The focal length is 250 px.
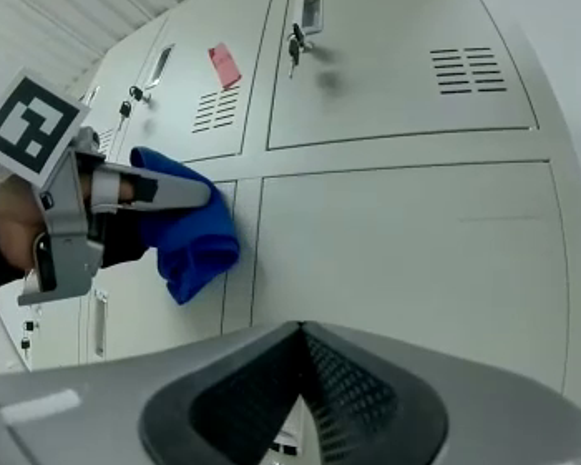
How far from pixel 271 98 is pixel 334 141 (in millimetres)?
98

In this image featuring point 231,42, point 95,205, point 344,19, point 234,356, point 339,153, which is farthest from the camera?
point 231,42

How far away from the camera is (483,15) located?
175mm

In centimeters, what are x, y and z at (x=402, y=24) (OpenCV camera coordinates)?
(12.8, -23.4, 21.2)

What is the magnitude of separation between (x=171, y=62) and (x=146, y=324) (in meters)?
0.417

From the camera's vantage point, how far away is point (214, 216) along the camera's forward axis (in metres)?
0.230

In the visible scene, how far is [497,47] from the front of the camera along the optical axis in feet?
0.552

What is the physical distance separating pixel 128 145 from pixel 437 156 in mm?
429

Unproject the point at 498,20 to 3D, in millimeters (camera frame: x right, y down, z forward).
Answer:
(233, -229, 168)

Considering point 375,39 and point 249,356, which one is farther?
point 375,39

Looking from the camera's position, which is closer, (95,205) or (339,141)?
(95,205)

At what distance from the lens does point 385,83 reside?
8.28 inches

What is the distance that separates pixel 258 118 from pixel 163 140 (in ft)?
0.508

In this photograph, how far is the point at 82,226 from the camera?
0.501 ft

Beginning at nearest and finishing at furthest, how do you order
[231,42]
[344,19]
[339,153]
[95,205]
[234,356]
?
[234,356]
[95,205]
[339,153]
[344,19]
[231,42]

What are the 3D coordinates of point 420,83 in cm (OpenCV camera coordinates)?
(12.5, -14.0, 19.6)

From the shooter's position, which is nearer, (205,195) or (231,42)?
(205,195)

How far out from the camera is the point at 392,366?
7.2 centimetres

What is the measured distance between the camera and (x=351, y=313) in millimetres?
191

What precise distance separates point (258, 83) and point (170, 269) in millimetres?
231

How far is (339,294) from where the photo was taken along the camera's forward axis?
19.7 cm

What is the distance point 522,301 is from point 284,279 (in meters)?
0.189

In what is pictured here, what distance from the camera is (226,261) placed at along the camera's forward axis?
0.730 ft
